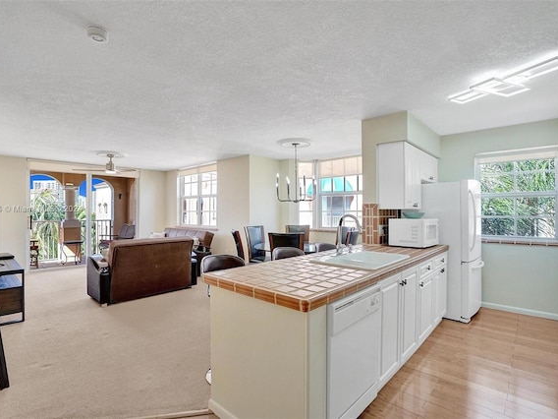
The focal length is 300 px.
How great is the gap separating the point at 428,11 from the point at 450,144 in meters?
3.18

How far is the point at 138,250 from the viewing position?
4.27 metres

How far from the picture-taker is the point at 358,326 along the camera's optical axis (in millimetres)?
1839

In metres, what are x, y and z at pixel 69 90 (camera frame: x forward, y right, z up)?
(2.78, -1.97, 1.11)

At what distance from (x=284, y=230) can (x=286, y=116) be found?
355cm

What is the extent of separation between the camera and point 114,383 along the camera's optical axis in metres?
2.28

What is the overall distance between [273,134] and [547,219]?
3.70 meters

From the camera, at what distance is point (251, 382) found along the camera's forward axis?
172cm

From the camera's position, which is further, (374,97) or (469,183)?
(469,183)

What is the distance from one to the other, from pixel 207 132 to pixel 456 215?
11.2 feet

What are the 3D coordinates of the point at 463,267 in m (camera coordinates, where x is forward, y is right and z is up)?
(3.58, 2.14, -0.67)

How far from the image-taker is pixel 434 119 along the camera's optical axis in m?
3.72

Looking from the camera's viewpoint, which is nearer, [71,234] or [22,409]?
[22,409]

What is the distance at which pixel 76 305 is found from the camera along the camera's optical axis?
4.12 m

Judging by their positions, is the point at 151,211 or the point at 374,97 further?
the point at 151,211

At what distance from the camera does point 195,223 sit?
782cm

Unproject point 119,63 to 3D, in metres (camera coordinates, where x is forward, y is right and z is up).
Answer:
(2.26, -1.22, 1.11)

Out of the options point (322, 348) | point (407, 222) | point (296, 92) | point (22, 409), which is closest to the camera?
point (322, 348)

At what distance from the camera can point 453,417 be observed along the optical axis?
6.45 feet

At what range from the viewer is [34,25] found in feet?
5.82

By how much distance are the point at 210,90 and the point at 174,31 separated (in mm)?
956

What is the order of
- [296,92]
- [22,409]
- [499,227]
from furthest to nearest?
[499,227] → [296,92] → [22,409]

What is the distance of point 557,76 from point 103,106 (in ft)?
14.0
